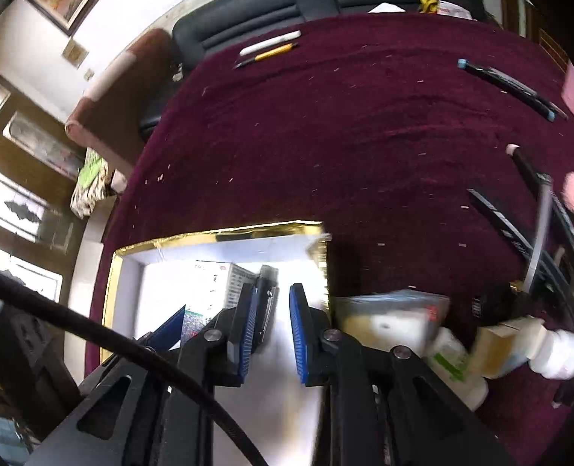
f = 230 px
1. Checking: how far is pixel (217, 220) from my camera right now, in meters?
~0.213 meters
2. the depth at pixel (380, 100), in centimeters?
~19.3 centimeters
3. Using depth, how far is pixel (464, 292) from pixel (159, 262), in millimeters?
~265 millimeters
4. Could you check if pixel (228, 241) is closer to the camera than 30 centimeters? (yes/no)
yes
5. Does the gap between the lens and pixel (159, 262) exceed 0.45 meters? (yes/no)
no
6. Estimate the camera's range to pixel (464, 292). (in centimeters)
~11.7 centimeters
